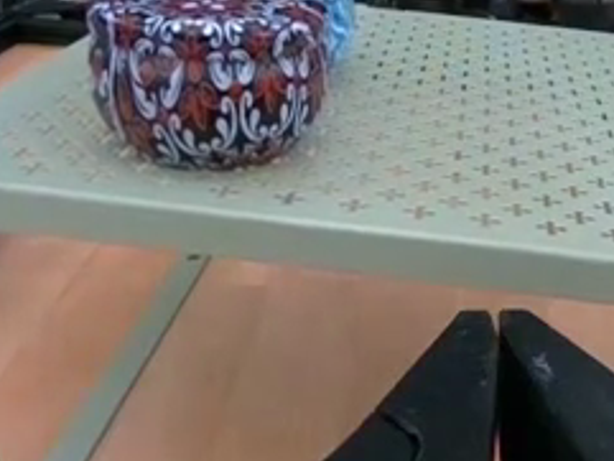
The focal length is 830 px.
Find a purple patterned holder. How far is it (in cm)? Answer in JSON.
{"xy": [210, 52], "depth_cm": 18.2}
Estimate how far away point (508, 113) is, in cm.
26.0
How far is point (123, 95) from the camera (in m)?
0.190
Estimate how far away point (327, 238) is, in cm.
18.6
